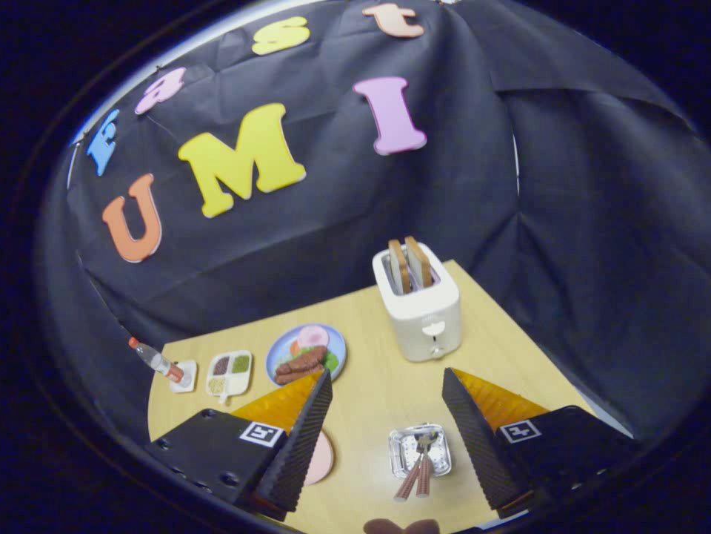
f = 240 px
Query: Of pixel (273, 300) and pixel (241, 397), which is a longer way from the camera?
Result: pixel (273, 300)
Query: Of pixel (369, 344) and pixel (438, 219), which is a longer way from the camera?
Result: pixel (438, 219)
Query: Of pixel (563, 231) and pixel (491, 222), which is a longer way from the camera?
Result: pixel (491, 222)
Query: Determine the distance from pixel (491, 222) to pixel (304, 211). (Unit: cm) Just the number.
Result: 62
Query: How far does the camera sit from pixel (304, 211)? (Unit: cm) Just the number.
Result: 68
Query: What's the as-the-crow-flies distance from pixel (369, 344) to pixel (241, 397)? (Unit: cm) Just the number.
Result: 35
